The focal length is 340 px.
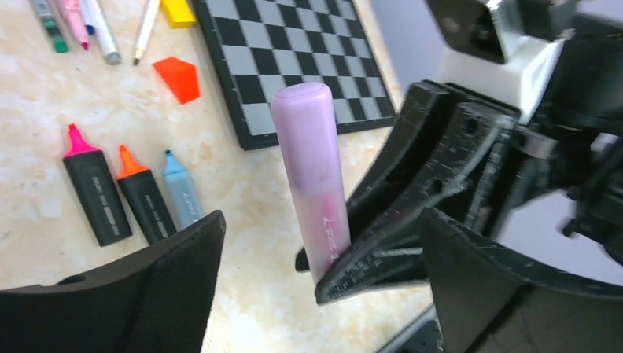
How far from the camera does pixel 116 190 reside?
0.909 feet

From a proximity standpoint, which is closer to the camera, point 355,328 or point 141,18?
point 141,18

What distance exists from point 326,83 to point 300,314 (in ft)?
0.986

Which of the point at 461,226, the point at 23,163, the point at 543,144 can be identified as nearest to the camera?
the point at 461,226

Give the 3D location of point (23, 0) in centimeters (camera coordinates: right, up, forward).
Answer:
(-23.5, 14.4, 28.4)

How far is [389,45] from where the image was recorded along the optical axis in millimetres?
725

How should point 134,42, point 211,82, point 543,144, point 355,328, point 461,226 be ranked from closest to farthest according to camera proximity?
point 461,226
point 543,144
point 134,42
point 211,82
point 355,328

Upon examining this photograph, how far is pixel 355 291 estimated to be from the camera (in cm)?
17.8

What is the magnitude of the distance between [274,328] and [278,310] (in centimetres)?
1.7

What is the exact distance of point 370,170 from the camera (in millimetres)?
192

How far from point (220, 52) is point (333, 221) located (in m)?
0.288

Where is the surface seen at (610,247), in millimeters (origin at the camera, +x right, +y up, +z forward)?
(174, -41, 189)

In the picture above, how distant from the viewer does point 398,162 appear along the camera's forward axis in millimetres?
181

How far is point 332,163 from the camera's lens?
14.0 centimetres

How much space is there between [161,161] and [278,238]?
143 millimetres

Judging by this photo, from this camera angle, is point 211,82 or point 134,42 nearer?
point 134,42

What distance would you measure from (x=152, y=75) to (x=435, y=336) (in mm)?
494

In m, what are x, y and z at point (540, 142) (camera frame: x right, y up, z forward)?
(0.106, 0.016, 0.151)

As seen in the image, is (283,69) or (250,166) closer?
(250,166)

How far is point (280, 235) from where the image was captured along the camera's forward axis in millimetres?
380

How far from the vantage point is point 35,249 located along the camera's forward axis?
0.804 feet

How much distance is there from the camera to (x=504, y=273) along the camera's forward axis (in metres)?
0.078

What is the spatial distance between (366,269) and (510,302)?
101mm
